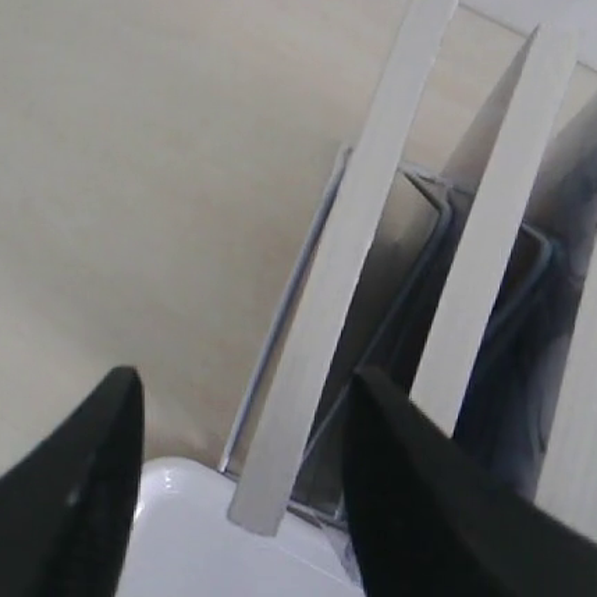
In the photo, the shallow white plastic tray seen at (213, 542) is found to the left of the gripper.
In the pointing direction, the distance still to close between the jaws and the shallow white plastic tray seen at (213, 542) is 159 mm.
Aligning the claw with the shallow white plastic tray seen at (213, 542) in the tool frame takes 17 mm left and 183 mm down.
